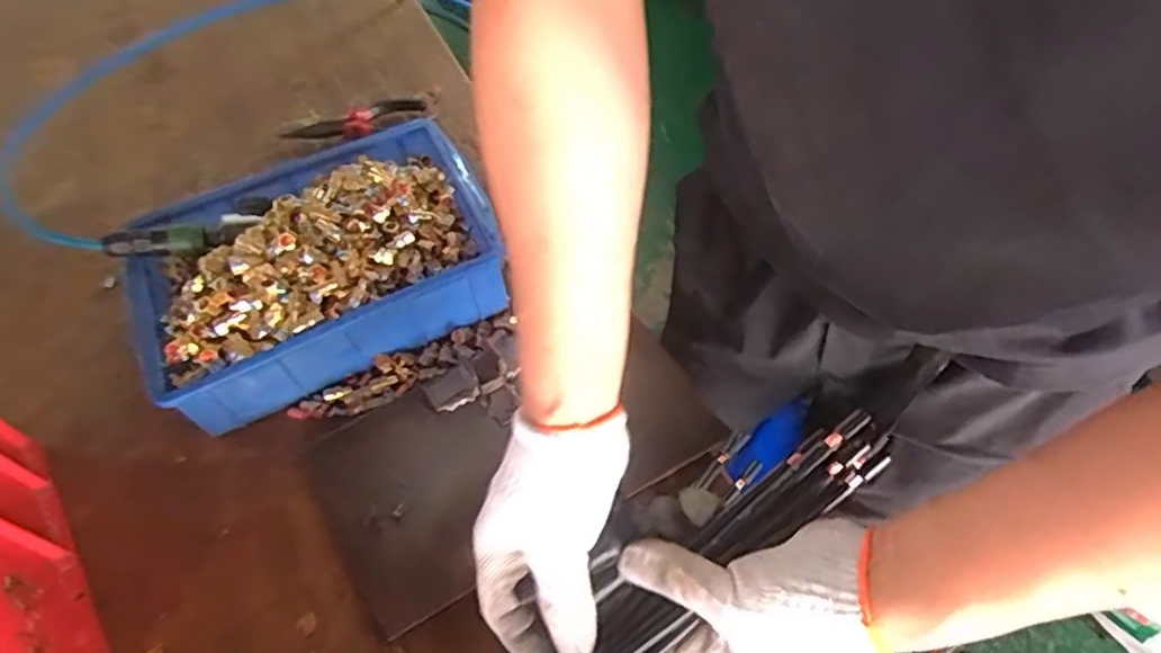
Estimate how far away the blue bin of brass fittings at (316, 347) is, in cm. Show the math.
Opposite edges: (133, 345), (494, 213)
True span ≈ 33.7 cm
Span in the image = √((494 - 133)² + (345 - 213)²) = 384 px
Focal length ≈ 720 px
Depth = focal length · true span / span in the image = 720 · 33.7 / 384 = 63.2 cm
